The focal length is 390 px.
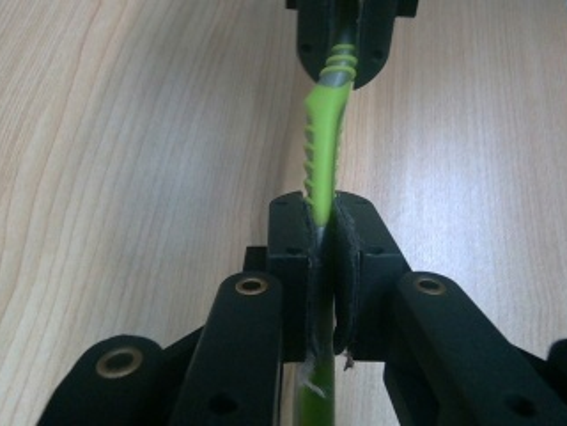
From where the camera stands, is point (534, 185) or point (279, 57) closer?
point (534, 185)

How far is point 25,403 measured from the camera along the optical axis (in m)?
0.138

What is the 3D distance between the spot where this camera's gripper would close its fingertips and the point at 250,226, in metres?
0.053

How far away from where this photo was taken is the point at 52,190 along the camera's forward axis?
0.172 m

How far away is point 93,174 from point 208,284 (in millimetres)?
76

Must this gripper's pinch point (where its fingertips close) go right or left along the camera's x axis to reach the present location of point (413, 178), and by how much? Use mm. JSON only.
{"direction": "right", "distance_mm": 47}

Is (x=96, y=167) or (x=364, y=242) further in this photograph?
(x=96, y=167)

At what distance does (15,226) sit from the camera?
0.166m

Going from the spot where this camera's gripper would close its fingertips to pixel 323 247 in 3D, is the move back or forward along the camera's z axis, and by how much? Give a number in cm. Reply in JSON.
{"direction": "back", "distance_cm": 2.4}

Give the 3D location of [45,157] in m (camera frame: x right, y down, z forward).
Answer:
(-0.112, -0.026, 0.179)

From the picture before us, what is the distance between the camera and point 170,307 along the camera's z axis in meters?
0.150

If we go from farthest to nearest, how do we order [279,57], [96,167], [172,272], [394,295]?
[279,57] → [96,167] → [172,272] → [394,295]

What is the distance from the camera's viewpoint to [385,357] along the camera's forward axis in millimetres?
80

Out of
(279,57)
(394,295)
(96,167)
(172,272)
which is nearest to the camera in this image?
(394,295)

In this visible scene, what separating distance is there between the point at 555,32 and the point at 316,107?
0.609 ft

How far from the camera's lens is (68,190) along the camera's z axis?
17.2 cm

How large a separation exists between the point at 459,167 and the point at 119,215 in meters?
0.149

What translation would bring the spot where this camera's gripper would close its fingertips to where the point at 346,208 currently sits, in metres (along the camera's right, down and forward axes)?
(0.006, -0.009, -0.020)

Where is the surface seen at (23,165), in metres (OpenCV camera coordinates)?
(-0.121, -0.022, 0.178)

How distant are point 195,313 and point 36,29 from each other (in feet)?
0.612

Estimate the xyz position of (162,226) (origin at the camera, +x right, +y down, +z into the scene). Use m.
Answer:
(-0.052, 0.006, 0.163)

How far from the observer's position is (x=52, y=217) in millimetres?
167

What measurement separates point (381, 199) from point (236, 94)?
0.285 feet

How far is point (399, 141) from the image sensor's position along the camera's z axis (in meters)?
0.174

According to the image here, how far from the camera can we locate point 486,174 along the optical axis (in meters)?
0.166

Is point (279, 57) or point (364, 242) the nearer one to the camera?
point (364, 242)

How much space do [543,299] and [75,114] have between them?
0.221 metres
